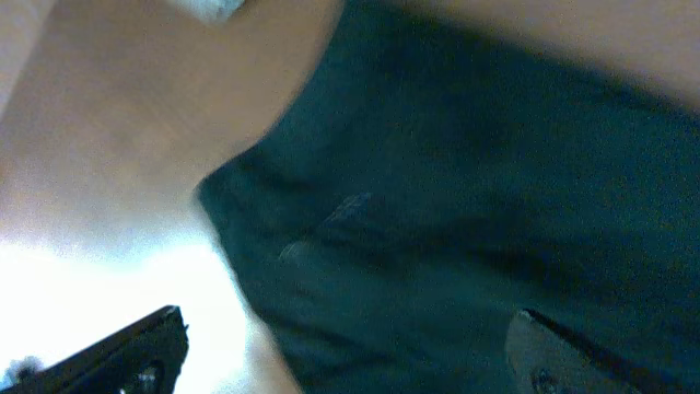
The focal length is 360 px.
**is the camera less than 100 mm away from the point at x=626, y=58
Return JSON.**
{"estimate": false}

**Where along the depth axis is the point at x=347, y=228, counting from the camera? In mm, please. Return JSON.**
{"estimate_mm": 259}

**If I'm looking through this camera, how far away is the point at x=63, y=131? In mm, please. Return JSON.**
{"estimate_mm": 488}

**Is the distance from the camera to the point at x=442, y=27 greater than the distance to the point at x=102, y=290? Return JSON.**
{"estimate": false}

**How far does the point at x=153, y=129 sit from the point at x=347, y=228? In mm, please. Return JSON.**
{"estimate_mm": 271}

**Estimate depth: the point at x=153, y=129. In mm, please. Return JSON.**
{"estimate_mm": 392}

